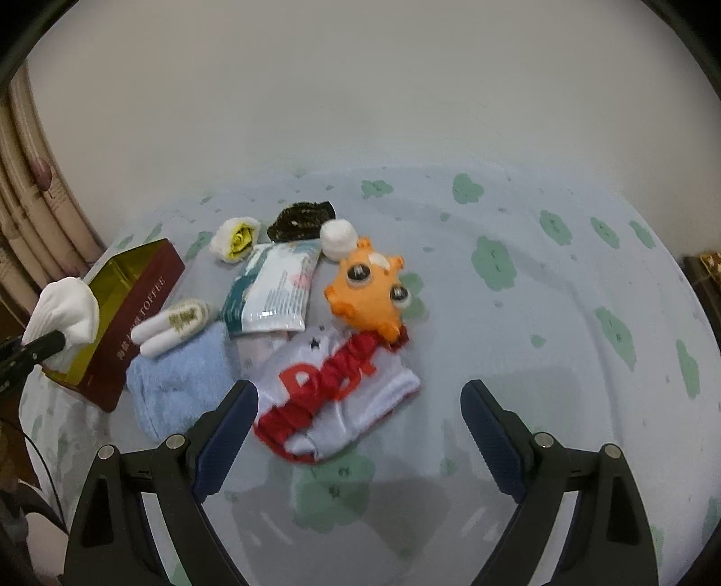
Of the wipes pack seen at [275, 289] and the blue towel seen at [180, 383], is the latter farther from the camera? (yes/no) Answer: no
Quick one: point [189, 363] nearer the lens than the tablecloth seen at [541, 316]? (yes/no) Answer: yes
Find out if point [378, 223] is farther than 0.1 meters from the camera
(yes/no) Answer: yes
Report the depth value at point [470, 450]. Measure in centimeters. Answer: 14.5 centimeters
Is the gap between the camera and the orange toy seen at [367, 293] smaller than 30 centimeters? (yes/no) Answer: yes
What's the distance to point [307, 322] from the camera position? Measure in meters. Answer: 0.235 meters
